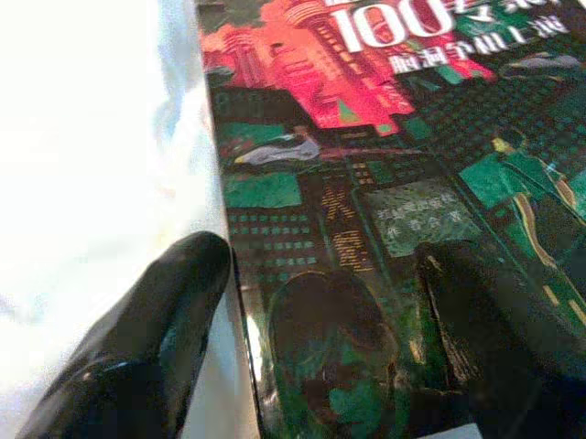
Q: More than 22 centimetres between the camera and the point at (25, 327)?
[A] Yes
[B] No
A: B
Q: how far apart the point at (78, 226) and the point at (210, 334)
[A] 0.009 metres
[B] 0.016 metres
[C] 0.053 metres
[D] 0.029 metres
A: C
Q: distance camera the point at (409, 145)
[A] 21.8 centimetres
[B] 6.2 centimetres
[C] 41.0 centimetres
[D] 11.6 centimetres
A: D
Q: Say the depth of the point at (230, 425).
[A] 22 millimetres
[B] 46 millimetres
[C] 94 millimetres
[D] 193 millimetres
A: C
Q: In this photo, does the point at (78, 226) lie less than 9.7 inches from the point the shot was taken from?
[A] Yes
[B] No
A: A
